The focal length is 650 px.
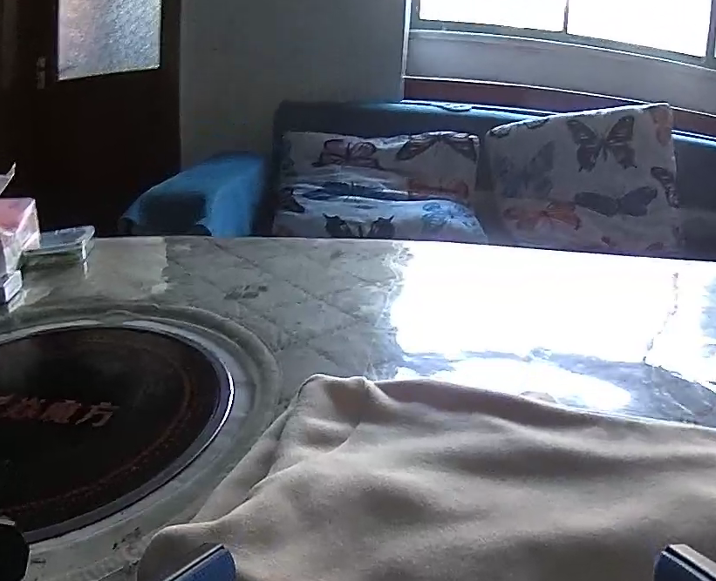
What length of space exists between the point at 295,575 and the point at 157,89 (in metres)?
2.474

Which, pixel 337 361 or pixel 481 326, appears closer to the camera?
pixel 337 361

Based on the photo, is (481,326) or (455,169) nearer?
(481,326)

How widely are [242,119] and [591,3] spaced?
1.643m

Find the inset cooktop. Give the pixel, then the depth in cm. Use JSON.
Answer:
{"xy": [42, 425], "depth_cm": 32.1}

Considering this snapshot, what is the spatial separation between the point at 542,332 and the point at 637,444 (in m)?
0.199

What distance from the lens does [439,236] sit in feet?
5.820

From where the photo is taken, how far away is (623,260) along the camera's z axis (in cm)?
60.7

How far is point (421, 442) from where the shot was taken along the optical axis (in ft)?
0.834

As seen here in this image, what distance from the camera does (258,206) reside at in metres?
1.887

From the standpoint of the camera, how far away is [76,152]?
248.5cm

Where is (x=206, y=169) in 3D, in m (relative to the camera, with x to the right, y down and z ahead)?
(-0.430, -0.348, 1.780)

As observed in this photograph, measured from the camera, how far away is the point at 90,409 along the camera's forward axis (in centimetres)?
33.8

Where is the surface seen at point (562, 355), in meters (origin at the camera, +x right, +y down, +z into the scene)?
(0.131, 0.040, 0.400)

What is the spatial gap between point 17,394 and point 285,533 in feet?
0.815

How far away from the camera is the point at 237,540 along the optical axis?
7.33 inches

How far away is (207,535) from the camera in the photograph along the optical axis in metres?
0.186

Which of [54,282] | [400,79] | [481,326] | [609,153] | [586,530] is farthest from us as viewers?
[400,79]
